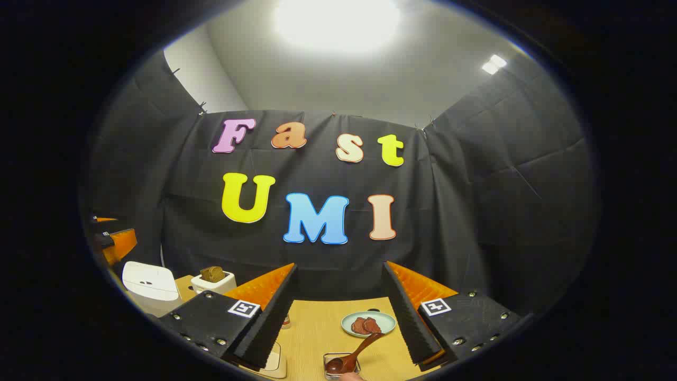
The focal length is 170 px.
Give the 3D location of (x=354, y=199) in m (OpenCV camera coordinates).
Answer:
(0.083, 0.043, 1.006)

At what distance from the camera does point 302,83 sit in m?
1.948

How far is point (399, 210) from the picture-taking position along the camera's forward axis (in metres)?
1.010

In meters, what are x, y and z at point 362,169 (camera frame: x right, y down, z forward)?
(0.140, -0.171, 1.072)

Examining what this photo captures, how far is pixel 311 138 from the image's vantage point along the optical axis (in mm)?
1076

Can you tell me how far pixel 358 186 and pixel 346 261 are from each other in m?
0.508

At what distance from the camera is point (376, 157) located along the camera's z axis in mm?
1117

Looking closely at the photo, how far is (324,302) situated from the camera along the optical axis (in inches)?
26.28

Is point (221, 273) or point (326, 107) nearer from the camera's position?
point (221, 273)

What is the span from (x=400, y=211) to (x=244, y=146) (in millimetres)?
1093

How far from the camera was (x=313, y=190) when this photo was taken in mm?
986

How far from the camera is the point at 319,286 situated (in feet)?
2.681

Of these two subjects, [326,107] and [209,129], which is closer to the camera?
[209,129]

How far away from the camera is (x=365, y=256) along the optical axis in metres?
0.896

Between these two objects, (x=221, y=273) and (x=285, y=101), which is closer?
(x=221, y=273)

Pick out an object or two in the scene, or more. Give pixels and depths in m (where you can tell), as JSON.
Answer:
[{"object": "pale wooden bench", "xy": [312, 328]}, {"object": "small clear square dish", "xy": [333, 355]}, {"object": "toaster", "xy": [218, 288], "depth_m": 0.407}, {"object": "pale green plate", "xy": [386, 324]}, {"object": "rice cooker", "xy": [151, 286]}]

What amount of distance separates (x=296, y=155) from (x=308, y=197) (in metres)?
0.307

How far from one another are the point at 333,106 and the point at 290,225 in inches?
92.23
